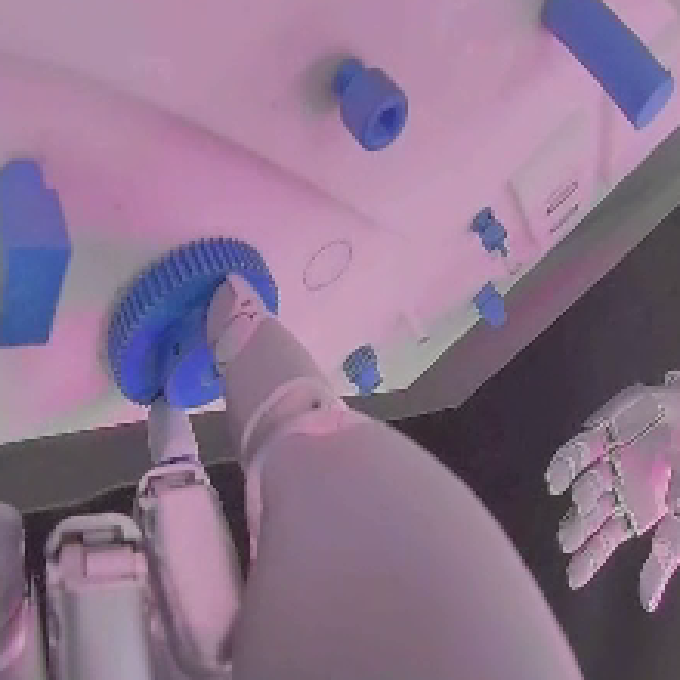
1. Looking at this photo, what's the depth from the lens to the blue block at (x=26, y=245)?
Approximately 5.7 cm.
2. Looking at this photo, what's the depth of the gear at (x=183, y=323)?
Approximately 11.8 cm.
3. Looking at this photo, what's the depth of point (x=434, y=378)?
Approximately 47.1 cm.
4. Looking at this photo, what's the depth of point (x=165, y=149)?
Approximately 9.1 cm.
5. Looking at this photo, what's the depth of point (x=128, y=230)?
Approximately 9.9 cm.
